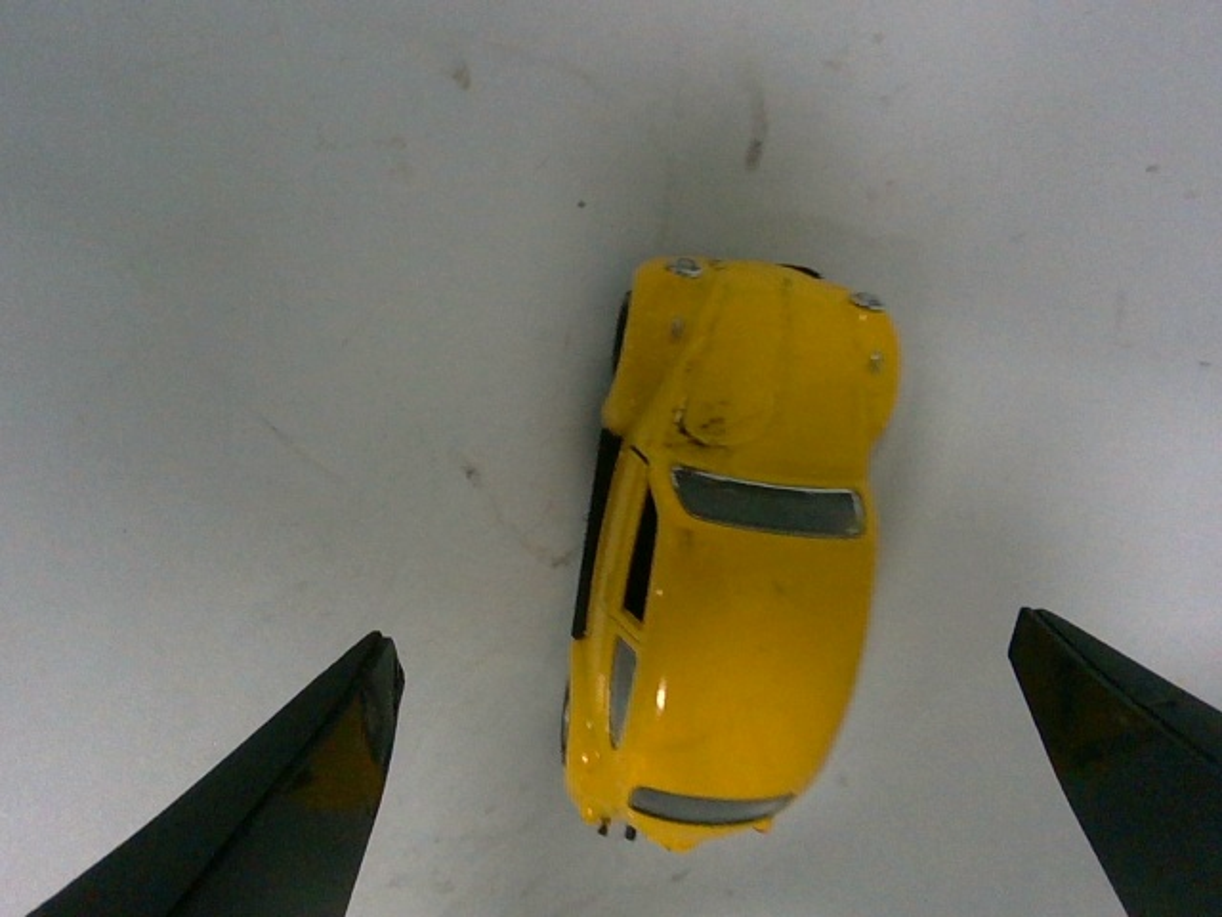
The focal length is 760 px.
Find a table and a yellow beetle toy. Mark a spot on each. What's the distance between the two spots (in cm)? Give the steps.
Table: at (289, 287), depth ≈ 12.9 cm
Yellow beetle toy: at (736, 554), depth ≈ 10.2 cm
Offset in the image plane ≈ 8.3 cm
Depth offset = 12.9 - 10.2 = 2.7 cm
Straight-line distance = √(offset in the image plane² + depth offset²) = √(8.3² + 2.7²) = 8.7 cm
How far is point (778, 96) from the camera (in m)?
0.14
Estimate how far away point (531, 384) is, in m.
0.14
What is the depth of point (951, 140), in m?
0.14
